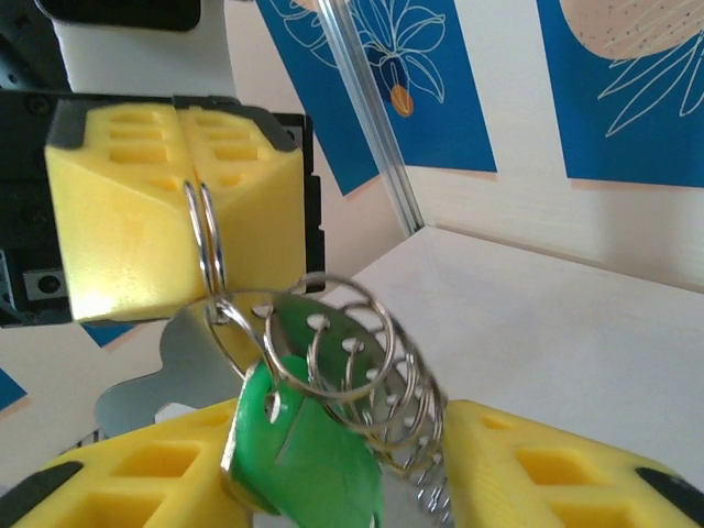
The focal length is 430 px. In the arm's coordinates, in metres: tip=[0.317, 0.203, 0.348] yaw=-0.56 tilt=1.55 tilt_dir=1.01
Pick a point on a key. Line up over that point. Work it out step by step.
Key: pixel (311, 472)
Spot straight below the gripper: (355, 418)
Gap right in the picture: about -0.007 m
Gap up in the picture: about -0.015 m
Picture right, in the arm's axes = (cos(yaw), sin(yaw)) = (cos(-0.56), sin(-0.56)) = (0.847, -0.531)
Picture up, in the arm's axes = (-sin(yaw), cos(yaw)) = (0.531, 0.847)
Move = gap right * picture right + gap up * picture up = -0.007 * (0.847, -0.531) + (-0.015) * (0.531, 0.847) = (-0.014, -0.009) m
New position = tip + move = (0.317, 0.203) + (-0.014, -0.009) = (0.303, 0.194) m
Distance to move = sqrt((-0.014)^2 + (-0.009)^2) = 0.017 m
Lined up before moving (within 0.02 m)? 0.017 < 0.02, so yes
